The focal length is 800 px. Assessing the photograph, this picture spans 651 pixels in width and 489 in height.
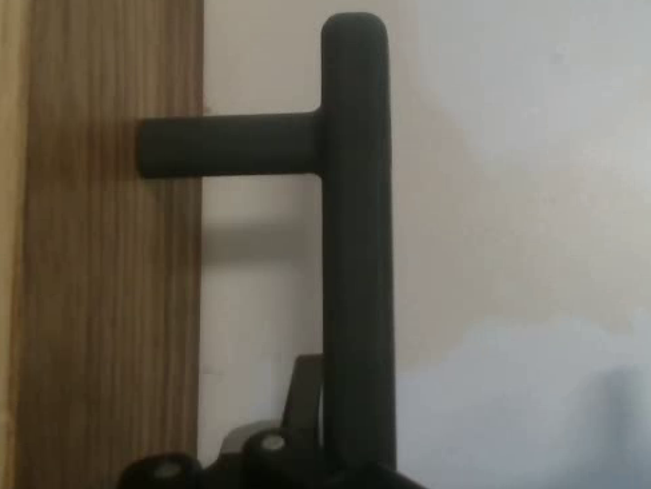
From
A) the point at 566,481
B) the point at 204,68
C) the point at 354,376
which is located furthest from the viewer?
the point at 204,68

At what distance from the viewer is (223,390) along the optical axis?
0.776ft

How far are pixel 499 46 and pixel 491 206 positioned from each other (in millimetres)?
49

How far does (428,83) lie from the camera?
24.1 centimetres

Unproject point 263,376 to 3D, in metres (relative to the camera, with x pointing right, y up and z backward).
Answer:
(-0.018, -0.038, -0.236)

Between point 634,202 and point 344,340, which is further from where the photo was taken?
point 634,202

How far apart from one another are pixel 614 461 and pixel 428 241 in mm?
79

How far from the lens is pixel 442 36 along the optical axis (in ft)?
0.794

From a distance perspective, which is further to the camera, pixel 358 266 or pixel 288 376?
pixel 288 376

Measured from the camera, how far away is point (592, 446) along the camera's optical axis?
22.1cm

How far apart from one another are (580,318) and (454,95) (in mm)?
75

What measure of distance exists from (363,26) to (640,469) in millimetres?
144

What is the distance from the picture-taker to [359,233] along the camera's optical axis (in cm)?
15.3

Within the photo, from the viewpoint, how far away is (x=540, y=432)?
223 mm

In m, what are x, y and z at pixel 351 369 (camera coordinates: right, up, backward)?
(0.005, -0.023, -0.150)

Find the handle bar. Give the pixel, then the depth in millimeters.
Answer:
[356, 249], 153 millimeters

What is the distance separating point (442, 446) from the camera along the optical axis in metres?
0.226

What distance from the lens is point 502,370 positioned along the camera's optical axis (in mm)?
227
